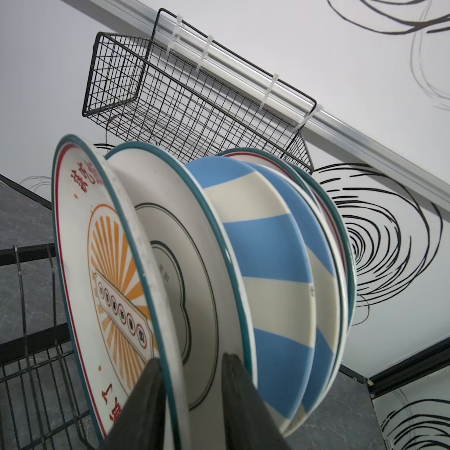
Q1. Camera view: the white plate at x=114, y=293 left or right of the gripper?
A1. left

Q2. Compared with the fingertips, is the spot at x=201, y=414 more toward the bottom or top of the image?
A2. bottom

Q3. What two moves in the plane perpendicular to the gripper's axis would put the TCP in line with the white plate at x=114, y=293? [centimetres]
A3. 5.5 cm left; 2.7 cm down

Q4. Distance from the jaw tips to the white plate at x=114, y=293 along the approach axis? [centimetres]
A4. 7.1 cm

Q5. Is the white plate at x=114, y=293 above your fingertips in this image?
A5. yes

